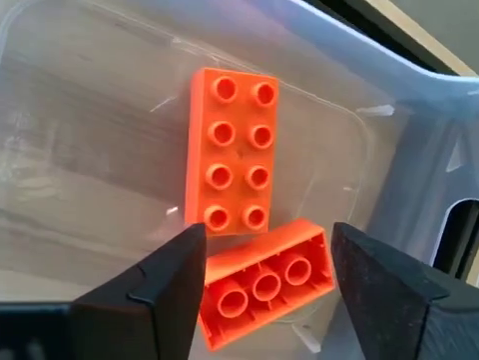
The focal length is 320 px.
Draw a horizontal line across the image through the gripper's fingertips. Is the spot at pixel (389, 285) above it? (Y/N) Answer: N.
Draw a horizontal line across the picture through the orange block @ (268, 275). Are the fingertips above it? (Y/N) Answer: Y.
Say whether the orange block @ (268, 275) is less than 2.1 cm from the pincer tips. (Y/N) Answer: N.
